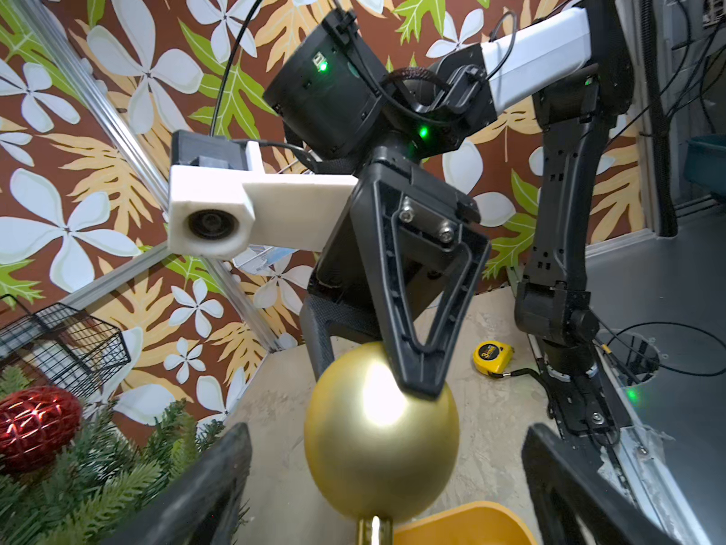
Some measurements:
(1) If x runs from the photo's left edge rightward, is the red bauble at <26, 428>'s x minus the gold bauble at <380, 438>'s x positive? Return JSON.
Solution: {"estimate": "no"}
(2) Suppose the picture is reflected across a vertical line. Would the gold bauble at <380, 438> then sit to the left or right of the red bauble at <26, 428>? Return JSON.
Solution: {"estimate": "left"}
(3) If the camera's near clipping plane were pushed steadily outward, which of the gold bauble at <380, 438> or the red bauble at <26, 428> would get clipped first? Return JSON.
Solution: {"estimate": "the gold bauble"}
